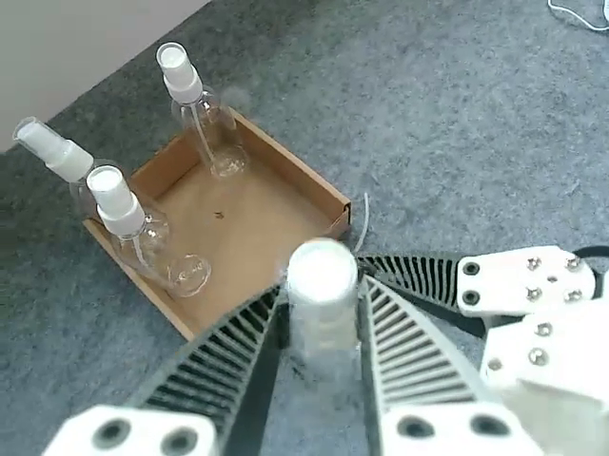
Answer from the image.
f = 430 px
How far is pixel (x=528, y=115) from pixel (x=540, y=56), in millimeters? 67 millimeters.
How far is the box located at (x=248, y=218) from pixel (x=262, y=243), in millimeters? 26 millimeters.
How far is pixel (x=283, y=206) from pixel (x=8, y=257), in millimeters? 246 millimeters.
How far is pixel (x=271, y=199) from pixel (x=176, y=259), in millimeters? 93 millimeters.
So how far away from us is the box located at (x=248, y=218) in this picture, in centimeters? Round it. 36 centimeters.
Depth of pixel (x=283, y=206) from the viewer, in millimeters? 362 millimeters.
